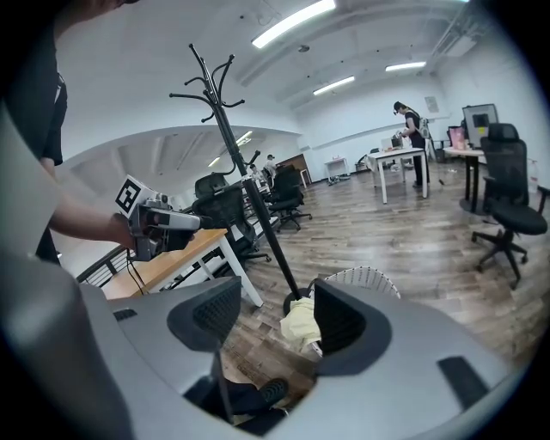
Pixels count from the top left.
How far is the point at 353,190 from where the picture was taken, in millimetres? ~2868 mm
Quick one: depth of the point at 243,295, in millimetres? ~1172 mm
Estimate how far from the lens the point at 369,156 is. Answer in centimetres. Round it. ~216 cm
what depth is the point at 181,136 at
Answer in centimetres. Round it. ~332 cm
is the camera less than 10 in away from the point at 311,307 Nope
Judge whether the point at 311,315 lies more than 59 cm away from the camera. Nope
